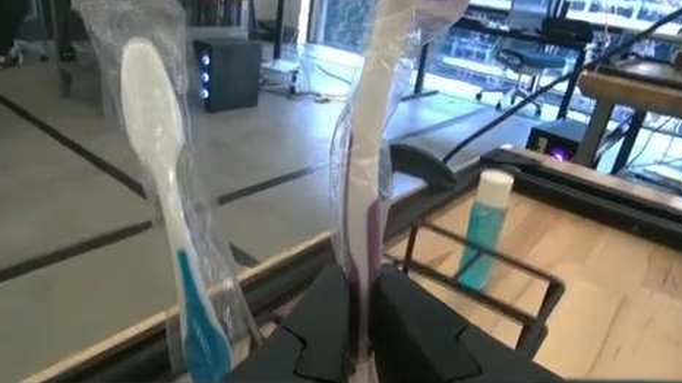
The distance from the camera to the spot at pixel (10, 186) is 2.176 m.
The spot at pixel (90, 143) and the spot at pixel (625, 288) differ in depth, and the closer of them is the spot at pixel (625, 288).
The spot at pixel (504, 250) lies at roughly 0.433 m from the camera.
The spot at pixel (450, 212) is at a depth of 0.492 m.
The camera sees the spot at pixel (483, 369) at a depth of 0.061 m.
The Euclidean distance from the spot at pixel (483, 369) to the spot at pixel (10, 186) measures 2.651 m.
